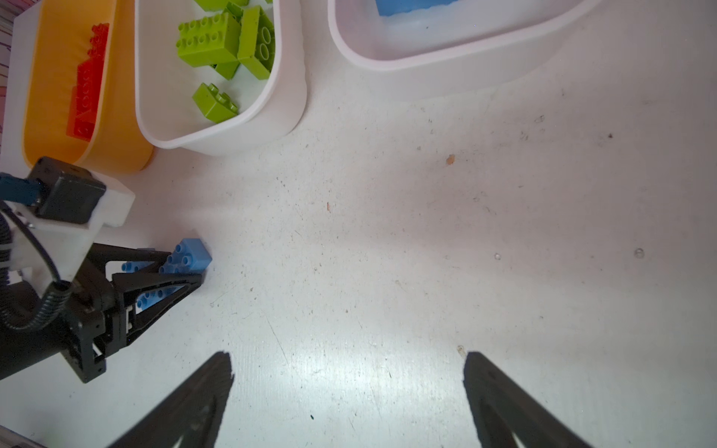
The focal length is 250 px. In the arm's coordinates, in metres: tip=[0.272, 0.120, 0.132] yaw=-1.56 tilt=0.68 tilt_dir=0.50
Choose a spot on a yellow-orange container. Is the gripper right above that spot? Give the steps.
Yellow-orange container: pixel (118, 151)
Going straight down, the gripper lands at: (394, 305)
Offset right in the image ≈ -0.300 m
Offset up in the image ≈ 0.150 m
Image right, in the arm's axes = (cos(yaw), sin(yaw)) = (cos(-1.56), sin(-1.56)) = (0.011, -1.000)
Image up, in the arm's axes = (-sin(yaw), cos(yaw)) = (1.000, 0.011)
Move = offset right × image right + offset up × image up = -0.300 × (0.011, -1.000) + 0.150 × (1.000, 0.011) = (0.147, 0.302) m
New position = tip + move = (0.272, 0.120) + (0.147, 0.302) = (0.419, 0.422) m
Length of the move = √(0.147² + 0.302²) = 0.336 m
Lined up (within 0.02 m)? 0.336 ≥ 0.02, so no
